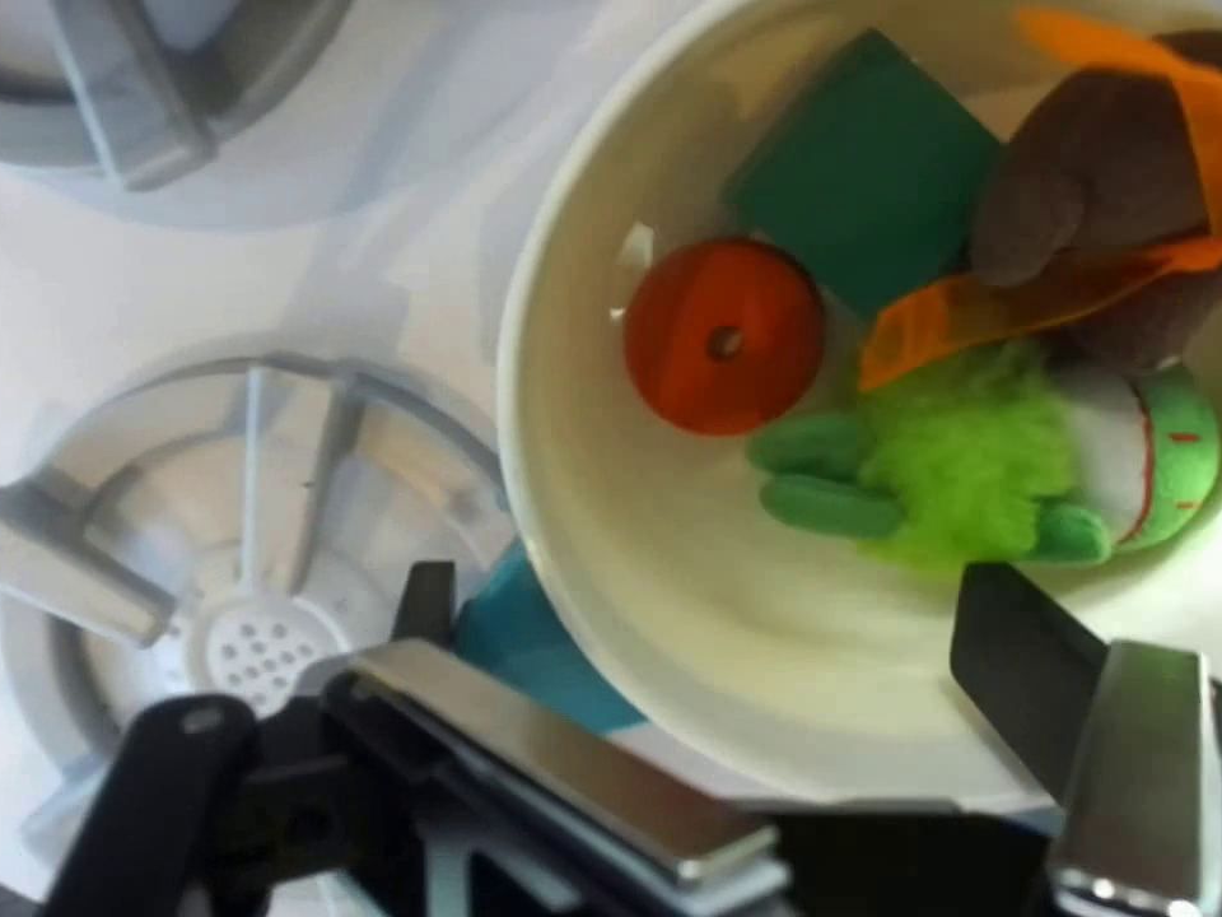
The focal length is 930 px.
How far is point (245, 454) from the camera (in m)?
0.19
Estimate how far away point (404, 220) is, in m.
0.18
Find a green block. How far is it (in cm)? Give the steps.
Position in the image: (868, 172)
Edges: (787, 111), (960, 251)
Size in the image = sqrt((960 - 787)**2 + (251 - 111)**2) = 223 px
Actual size ~ 3.6 cm
Depth = focal length * actual size / size in the image = 930 * 3.6 / 223 = 15.0 cm
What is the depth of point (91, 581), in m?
0.19
